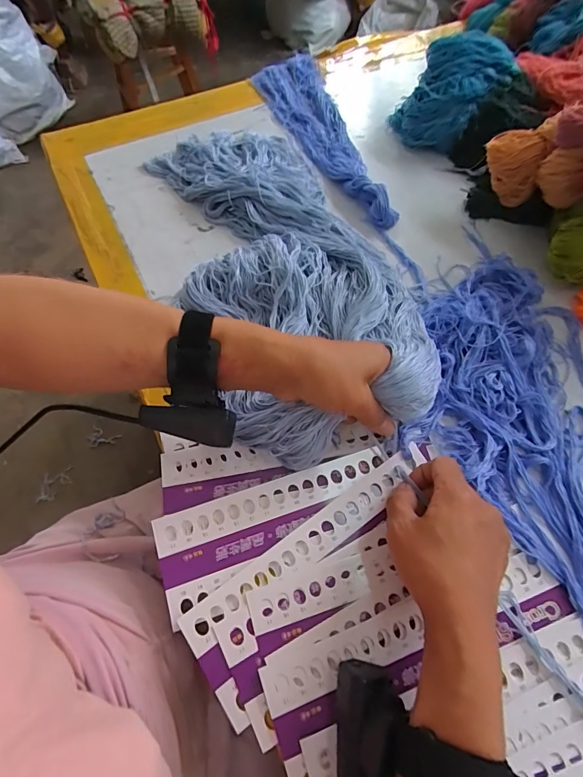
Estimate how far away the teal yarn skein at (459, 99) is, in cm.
56.3
